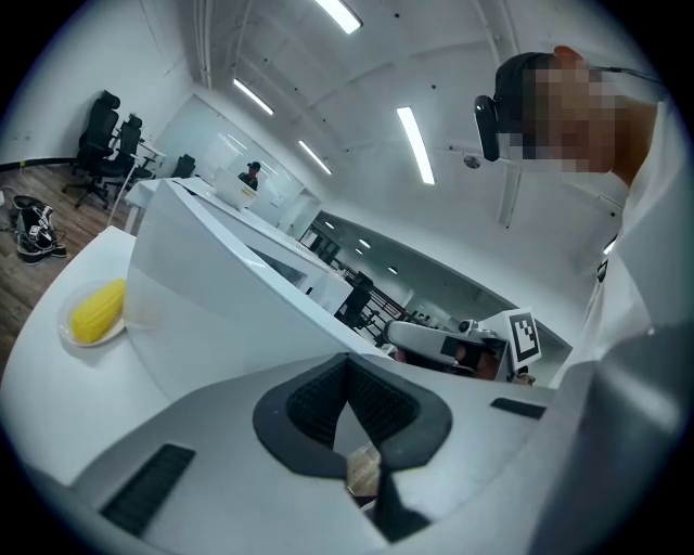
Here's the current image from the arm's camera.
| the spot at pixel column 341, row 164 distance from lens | 457.1 cm |
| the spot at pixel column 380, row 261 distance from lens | 505.4 cm |
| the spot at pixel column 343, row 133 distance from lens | 340.6 cm |
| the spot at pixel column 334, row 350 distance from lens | 11.3 cm |
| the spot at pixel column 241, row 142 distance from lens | 331.8 cm |
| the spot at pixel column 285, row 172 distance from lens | 451.4 cm |
